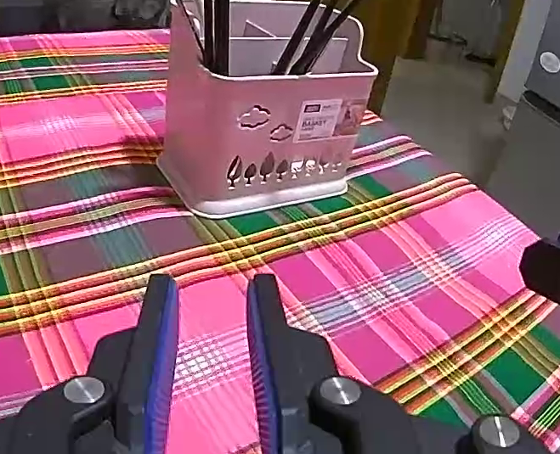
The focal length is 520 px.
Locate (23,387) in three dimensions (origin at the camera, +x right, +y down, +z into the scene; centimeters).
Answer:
(-12.7, 8.6, 23.5)

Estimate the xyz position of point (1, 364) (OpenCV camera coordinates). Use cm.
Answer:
(-14.3, 7.7, 24.1)

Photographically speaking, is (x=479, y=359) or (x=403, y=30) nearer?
(x=479, y=359)

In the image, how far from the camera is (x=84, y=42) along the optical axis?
25.21 inches

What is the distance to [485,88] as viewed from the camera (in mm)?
3280

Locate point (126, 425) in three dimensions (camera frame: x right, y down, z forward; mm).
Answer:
(-23, 32, 76)

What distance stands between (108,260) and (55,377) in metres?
0.10

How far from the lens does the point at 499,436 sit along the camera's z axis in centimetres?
7.1

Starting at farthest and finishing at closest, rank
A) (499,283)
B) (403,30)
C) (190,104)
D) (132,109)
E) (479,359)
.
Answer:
(403,30) → (132,109) → (499,283) → (190,104) → (479,359)

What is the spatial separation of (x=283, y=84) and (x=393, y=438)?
0.30 m

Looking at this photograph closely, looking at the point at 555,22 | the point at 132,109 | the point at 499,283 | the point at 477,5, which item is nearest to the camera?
the point at 499,283

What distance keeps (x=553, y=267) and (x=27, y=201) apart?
1.104ft

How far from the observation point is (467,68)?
3.57m

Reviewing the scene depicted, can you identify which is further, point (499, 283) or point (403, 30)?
point (403, 30)

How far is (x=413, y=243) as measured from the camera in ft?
1.34

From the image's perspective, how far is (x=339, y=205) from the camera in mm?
430

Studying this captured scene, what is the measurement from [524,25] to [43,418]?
3.29 m

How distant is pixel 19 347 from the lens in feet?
0.83

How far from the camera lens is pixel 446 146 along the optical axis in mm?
2371

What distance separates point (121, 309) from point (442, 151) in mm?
2206

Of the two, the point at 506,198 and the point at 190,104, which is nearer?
the point at 190,104

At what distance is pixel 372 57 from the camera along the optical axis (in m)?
2.15

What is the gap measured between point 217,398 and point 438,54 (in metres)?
3.73
